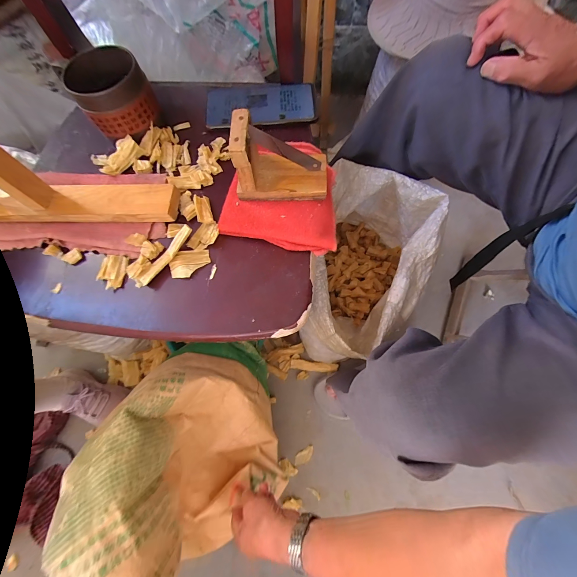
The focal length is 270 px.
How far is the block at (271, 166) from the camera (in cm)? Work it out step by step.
Edges: (229, 155), (324, 155)
Real size ≈ 11.2 cm
Size in the image = 324 - 229 = 95 px
Distance = focal length · real size / size in the image = 270 · 11.2 / 95 = 31.8 cm
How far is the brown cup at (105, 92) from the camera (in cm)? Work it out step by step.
Edges: (80, 52), (142, 135)
Real size ≈ 14.1 cm
Size in the image = √((142 - 80)² + (135 - 52)²) = 104 px
Distance = focal length · real size / size in the image = 270 · 14.1 / 104 = 36.6 cm
